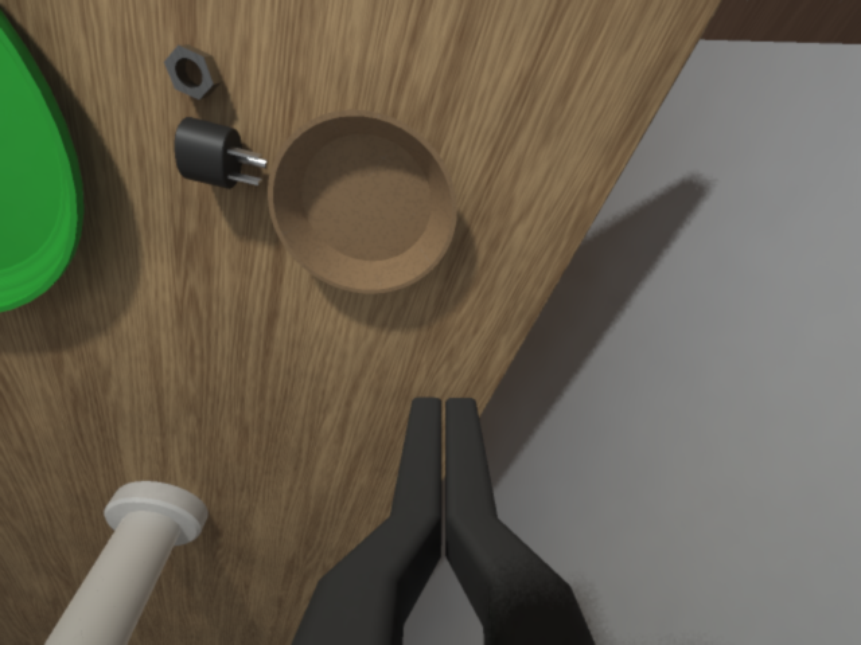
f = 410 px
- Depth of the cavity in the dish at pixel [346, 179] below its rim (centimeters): 1.6
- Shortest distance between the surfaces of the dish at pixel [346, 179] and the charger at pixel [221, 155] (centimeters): 0.5
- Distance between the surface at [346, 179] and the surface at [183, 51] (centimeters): 8.9
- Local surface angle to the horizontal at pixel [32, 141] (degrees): 0
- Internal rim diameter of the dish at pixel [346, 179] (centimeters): 9.6
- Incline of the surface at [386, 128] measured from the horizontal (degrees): 55
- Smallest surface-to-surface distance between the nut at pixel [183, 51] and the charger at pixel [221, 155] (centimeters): 0.9
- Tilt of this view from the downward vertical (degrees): 35
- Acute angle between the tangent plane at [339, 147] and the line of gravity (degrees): 89
